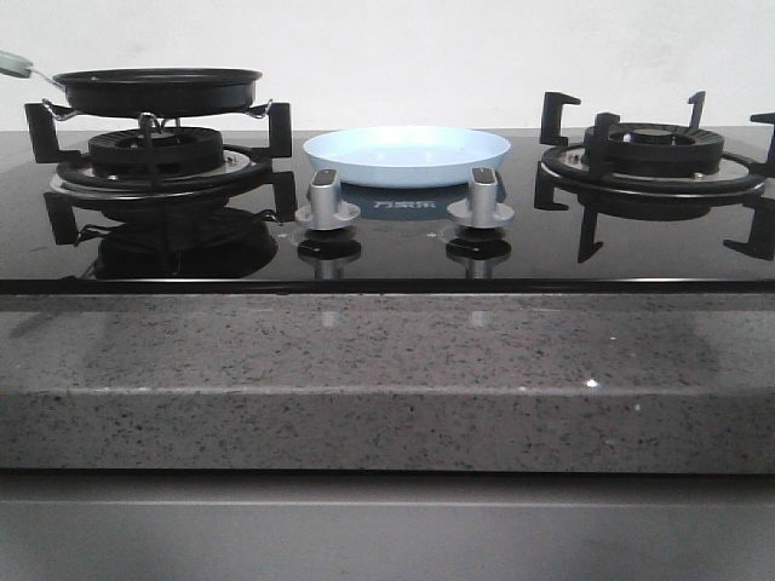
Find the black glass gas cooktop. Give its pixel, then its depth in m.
(403, 241), 0.848 m
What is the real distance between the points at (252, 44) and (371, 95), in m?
0.162
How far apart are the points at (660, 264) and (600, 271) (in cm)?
8.6
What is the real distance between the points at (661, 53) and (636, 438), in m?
0.668
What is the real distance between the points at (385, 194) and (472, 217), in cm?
13.3
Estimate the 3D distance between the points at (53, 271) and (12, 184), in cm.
13.3
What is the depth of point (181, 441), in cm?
24.5
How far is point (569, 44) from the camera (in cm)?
74.7
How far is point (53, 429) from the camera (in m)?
0.243
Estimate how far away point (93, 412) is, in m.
0.240
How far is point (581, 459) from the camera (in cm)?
24.4
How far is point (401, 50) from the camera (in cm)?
75.1
